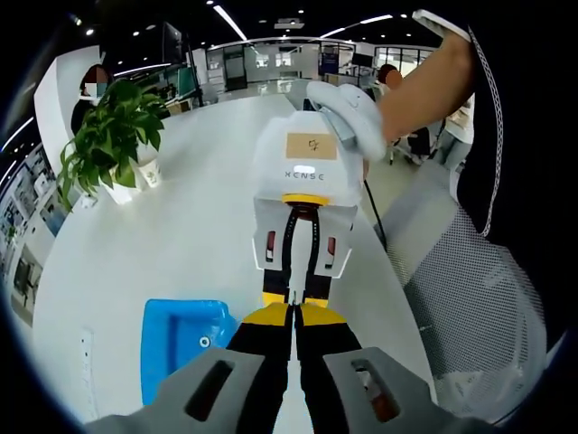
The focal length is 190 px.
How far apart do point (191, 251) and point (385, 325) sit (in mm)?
329

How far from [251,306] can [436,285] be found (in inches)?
10.66

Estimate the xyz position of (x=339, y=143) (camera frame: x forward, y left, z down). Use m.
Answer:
(0.095, -0.025, -0.040)

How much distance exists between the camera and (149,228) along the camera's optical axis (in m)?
0.339

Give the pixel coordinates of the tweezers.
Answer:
(291, 290)

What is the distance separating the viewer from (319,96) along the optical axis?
95 millimetres

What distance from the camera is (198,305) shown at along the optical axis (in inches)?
7.37

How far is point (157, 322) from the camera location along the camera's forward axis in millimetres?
181

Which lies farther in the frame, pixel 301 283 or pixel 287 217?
pixel 301 283

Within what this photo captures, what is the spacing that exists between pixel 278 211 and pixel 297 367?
0.186 metres

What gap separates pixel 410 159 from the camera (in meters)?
1.947

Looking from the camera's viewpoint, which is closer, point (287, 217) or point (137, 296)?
point (287, 217)

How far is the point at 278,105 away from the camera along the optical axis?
1.001 meters

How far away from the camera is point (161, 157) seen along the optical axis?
1.957 ft

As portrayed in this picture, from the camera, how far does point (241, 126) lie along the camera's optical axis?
742 millimetres

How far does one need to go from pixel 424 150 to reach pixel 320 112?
2.399m

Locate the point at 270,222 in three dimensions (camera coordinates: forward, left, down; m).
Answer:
(0.162, 0.019, 0.004)

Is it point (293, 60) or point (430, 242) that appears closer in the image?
point (430, 242)
